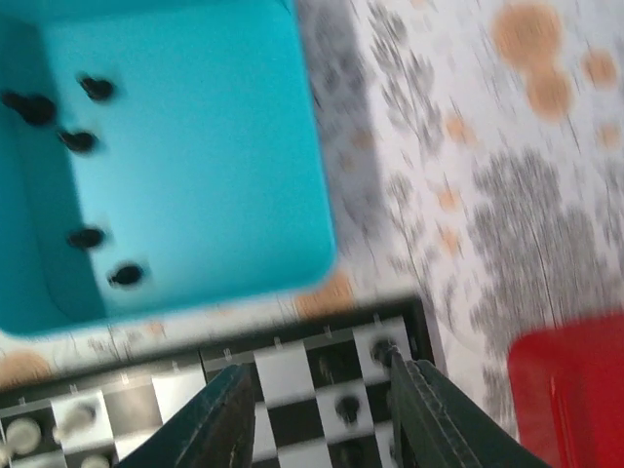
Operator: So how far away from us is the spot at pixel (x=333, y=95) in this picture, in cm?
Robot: 27.2
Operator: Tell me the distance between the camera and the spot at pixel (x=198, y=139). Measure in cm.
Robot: 26.9
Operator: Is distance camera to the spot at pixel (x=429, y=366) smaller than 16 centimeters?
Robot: Yes
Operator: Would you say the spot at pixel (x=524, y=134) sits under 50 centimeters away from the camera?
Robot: Yes
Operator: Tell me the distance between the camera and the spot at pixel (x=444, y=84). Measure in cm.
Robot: 27.3
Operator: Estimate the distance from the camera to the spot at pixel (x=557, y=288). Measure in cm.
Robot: 27.9
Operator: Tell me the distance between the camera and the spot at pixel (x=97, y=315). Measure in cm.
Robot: 27.2
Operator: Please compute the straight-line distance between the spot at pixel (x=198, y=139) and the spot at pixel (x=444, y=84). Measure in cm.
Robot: 16.4
